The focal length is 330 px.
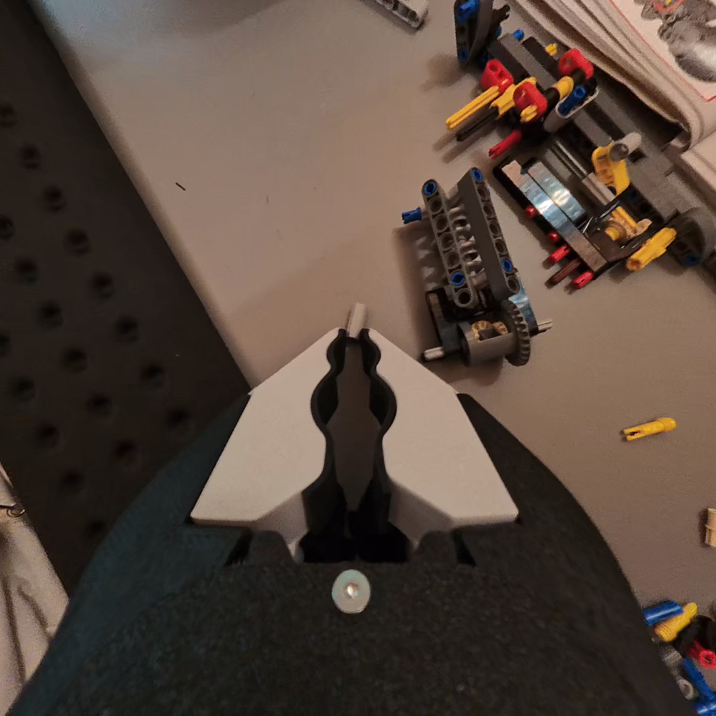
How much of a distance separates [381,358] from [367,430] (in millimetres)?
51

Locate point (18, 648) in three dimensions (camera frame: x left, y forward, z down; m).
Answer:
(0.153, 0.144, 0.131)

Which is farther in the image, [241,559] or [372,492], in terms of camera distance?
[372,492]

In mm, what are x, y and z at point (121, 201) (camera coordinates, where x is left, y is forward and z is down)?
(103, 144, -67)

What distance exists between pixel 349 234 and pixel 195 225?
0.244ft

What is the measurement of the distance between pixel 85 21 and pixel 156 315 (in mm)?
166

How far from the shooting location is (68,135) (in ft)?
0.469

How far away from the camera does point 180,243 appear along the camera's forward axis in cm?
15.9

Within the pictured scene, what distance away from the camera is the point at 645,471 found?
148 mm

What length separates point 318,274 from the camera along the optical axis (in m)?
0.158

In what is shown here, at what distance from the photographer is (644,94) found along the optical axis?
15.8 cm

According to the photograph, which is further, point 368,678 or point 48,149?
point 48,149

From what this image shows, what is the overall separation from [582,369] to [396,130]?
14.7 cm

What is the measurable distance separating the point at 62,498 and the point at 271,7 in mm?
248

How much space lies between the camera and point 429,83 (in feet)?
0.552

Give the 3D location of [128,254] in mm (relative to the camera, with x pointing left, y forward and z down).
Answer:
(96, 138, -43)

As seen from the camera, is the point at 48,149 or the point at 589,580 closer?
the point at 589,580

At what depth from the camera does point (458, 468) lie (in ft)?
0.239

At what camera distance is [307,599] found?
4.8 cm

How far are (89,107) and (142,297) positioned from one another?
11.2 centimetres

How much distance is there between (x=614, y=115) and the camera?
15.9 centimetres
